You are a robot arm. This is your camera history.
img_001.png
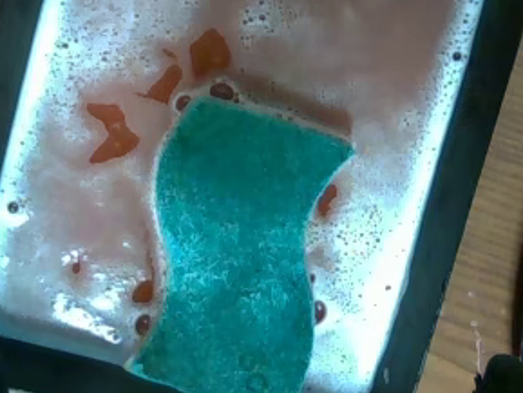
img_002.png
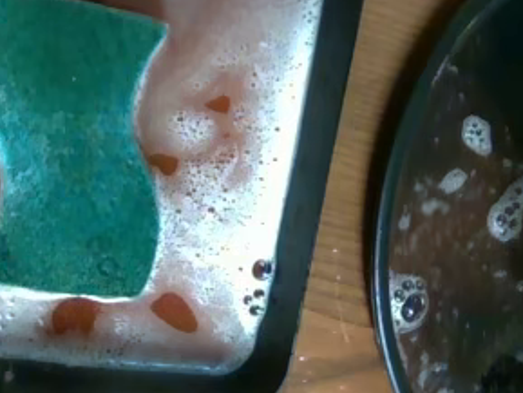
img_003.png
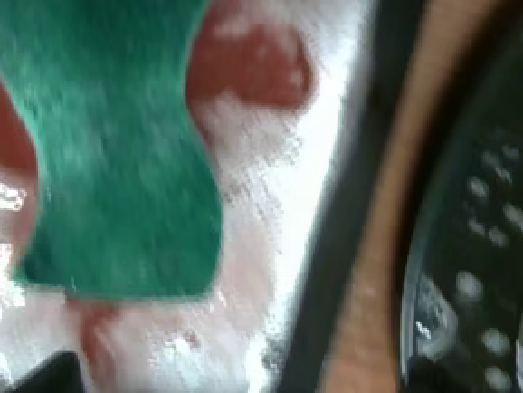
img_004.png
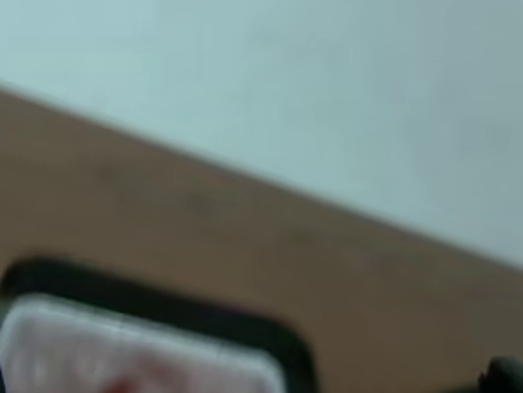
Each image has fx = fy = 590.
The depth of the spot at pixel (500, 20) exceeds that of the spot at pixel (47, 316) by 252 millimeters.
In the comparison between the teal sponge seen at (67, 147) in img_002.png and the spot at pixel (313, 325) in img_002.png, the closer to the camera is the teal sponge seen at (67, 147) in img_002.png.
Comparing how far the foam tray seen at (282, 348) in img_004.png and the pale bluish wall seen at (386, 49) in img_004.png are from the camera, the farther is the pale bluish wall.
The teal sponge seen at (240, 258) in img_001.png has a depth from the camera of 230 millimeters.
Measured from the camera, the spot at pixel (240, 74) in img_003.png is 209 millimeters away.
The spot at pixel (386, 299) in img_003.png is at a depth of 255 millimeters.
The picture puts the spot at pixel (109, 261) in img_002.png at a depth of 235 millimeters.
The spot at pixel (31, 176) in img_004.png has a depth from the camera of 467 millimeters.
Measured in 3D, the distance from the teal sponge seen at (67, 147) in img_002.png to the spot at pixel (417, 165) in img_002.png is 172 millimeters.
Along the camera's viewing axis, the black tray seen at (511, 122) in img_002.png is 317 millimeters out.
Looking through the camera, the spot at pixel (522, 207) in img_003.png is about 256 millimeters away.
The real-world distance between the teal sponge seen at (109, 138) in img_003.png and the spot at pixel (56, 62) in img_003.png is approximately 28 millimeters.
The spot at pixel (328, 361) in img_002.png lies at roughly 307 millimeters from the camera.
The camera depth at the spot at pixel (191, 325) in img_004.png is 361 millimeters.
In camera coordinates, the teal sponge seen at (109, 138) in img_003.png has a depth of 184 millimeters.
